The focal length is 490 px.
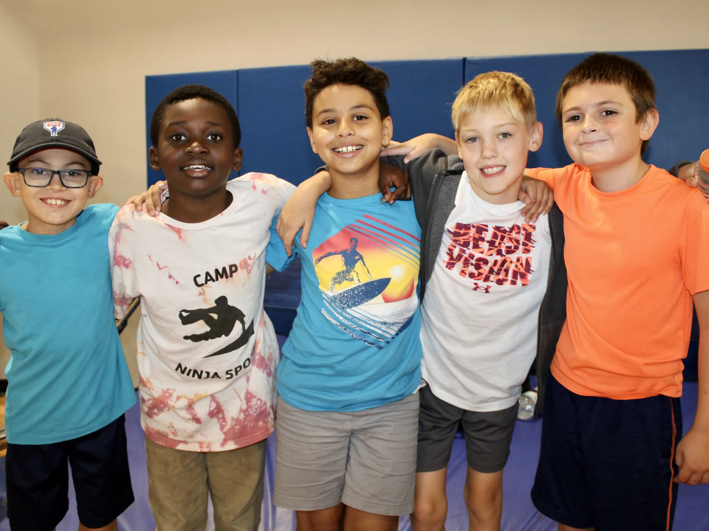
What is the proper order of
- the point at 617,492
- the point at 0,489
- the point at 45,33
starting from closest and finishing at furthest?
the point at 617,492
the point at 0,489
the point at 45,33

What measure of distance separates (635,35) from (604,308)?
2.36 meters

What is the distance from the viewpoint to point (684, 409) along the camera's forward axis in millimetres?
2174

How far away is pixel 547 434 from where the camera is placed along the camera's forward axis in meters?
1.38

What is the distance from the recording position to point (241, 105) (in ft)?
11.2

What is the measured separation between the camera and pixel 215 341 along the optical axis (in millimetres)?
1324

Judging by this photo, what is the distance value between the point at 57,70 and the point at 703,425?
482 centimetres

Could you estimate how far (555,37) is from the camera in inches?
116

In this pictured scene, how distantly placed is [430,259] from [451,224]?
4.5 inches

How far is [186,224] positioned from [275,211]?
25cm

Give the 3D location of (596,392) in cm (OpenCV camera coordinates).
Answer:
(63, 33, 127)

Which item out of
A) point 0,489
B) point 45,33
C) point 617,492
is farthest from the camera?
point 45,33

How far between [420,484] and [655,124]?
1189mm

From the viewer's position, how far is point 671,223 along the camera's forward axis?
120 cm

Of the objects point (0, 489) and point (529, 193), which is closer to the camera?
point (529, 193)

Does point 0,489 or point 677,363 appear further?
point 0,489

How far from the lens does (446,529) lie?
64.8 inches

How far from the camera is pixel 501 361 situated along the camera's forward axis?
132 cm

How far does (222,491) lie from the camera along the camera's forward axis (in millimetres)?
1420

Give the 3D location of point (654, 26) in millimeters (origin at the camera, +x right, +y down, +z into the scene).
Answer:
(1721, -1374, 2815)

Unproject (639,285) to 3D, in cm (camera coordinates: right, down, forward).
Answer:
(71, 5, 123)

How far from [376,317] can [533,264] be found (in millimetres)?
443

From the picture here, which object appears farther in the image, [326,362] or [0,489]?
[0,489]
